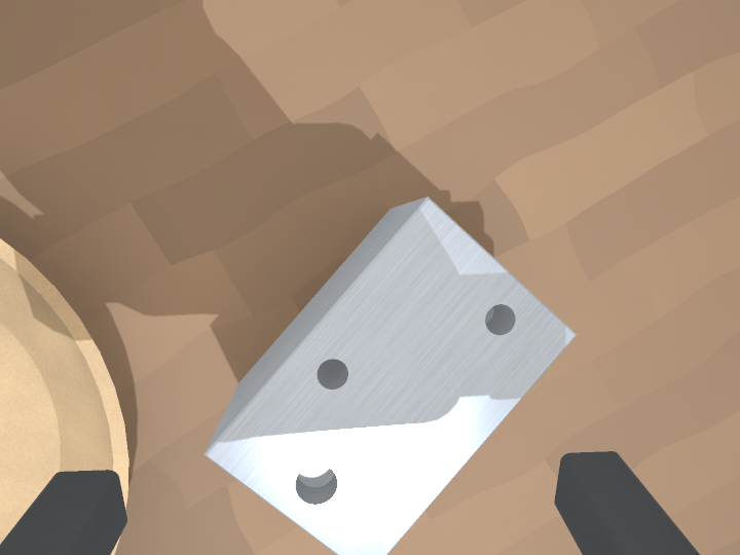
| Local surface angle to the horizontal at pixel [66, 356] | 35 deg |
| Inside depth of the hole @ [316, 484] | 0.8 cm |
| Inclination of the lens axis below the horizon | 82 deg |
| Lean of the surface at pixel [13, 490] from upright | 90 deg |
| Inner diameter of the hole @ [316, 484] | 1.0 cm |
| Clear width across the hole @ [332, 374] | 0.7 cm |
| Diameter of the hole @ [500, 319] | 0.8 cm |
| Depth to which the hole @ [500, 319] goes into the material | 1.4 cm |
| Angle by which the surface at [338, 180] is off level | 0 deg |
